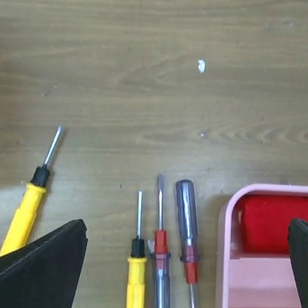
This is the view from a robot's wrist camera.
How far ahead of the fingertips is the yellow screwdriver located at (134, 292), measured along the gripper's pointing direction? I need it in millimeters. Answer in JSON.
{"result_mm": 55}
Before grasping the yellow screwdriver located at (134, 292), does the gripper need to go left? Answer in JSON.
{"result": true}
